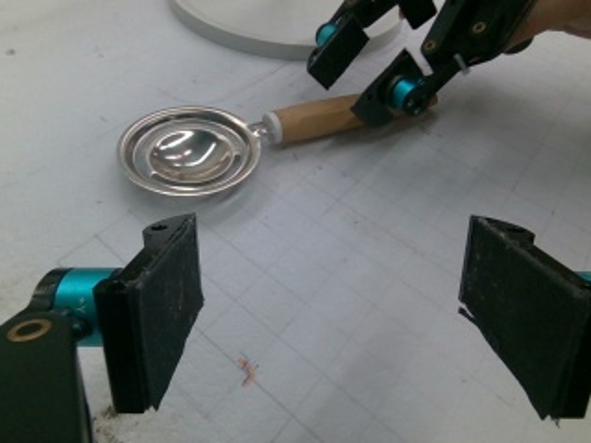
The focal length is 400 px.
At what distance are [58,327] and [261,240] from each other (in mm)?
132

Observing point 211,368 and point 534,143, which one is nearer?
point 211,368

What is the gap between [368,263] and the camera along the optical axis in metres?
0.193

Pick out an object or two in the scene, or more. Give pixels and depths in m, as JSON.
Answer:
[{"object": "spoon", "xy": [187, 161], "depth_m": 0.204}]

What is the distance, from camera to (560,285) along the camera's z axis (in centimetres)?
7.0

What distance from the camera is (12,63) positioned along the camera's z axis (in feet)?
0.854

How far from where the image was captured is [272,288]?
179 millimetres

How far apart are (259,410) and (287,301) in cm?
4.6

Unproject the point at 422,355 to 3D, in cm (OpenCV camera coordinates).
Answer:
(5.3, 5.6, 16.7)

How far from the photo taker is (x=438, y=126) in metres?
0.265

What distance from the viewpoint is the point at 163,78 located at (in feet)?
0.876

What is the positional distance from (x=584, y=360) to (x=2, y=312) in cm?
19.1

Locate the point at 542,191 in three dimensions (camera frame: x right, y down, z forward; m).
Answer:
(0.146, -0.018, 0.237)

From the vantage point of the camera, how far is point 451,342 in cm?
17.2

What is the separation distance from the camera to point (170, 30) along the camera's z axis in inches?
12.03

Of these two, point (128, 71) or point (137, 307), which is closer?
point (137, 307)

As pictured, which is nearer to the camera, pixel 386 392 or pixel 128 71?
pixel 386 392

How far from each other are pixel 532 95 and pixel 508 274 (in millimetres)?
276
